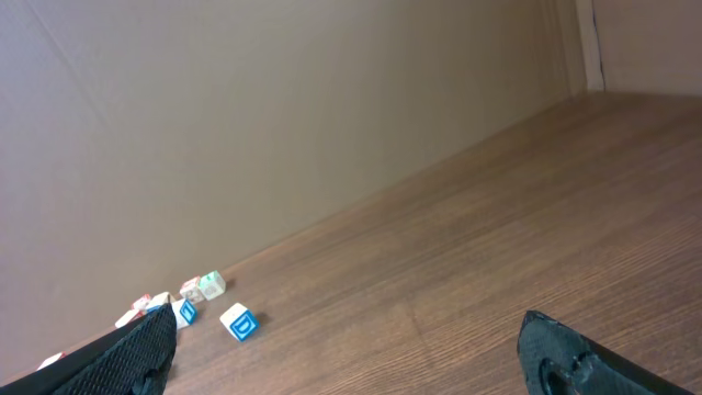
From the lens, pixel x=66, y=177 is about 55.6 centimeters away.
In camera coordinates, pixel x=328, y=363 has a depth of 35.1 centimeters.
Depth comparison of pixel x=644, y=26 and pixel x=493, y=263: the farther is pixel x=644, y=26.
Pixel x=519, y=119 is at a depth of 66.9 centimeters.
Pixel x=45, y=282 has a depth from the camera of 60.7 centimeters.
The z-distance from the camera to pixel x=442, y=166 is 64.1 centimeters.
